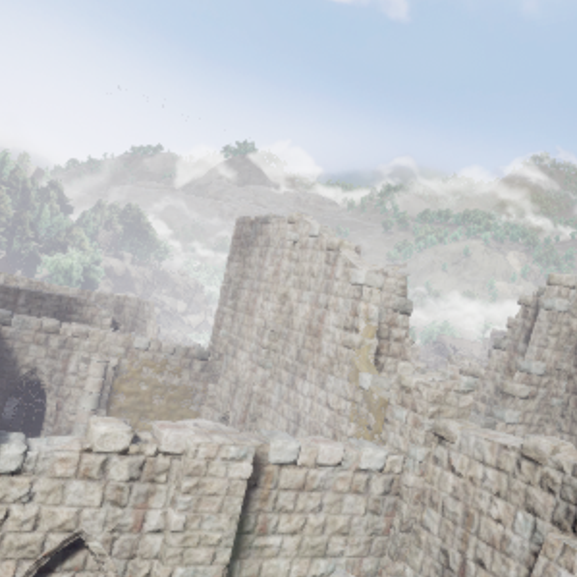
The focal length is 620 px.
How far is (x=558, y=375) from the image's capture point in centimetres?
2190

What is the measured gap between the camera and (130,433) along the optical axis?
11.3 meters

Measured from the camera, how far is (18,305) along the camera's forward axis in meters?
27.4

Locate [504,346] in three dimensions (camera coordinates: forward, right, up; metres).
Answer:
(24.79, 8.98, -2.44)

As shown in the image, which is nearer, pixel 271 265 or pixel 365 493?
pixel 365 493

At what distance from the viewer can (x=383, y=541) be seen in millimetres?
13993

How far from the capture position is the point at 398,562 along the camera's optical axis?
13.8 metres

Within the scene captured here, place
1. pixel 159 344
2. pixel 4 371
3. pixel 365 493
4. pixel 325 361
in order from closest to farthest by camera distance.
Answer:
pixel 365 493, pixel 325 361, pixel 4 371, pixel 159 344

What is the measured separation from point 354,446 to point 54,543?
6.26 metres

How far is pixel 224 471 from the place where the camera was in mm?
11829

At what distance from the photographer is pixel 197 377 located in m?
26.8

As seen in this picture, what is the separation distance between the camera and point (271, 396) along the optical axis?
21.9m

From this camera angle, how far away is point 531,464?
11316 millimetres

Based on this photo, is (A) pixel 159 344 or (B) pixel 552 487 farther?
(A) pixel 159 344

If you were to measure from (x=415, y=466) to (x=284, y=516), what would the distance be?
3.19 m

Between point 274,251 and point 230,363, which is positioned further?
point 230,363

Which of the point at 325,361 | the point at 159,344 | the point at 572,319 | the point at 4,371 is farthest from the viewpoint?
the point at 159,344

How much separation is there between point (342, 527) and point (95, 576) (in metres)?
5.07

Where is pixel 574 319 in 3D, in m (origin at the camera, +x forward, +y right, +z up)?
(21.81, 10.51, -1.18)

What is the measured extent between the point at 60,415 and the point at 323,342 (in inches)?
456

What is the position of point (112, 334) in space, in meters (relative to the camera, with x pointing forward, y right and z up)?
(25.17, -6.86, -1.90)

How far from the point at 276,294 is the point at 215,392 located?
6.88 metres

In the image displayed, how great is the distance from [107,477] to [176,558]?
2.01 metres
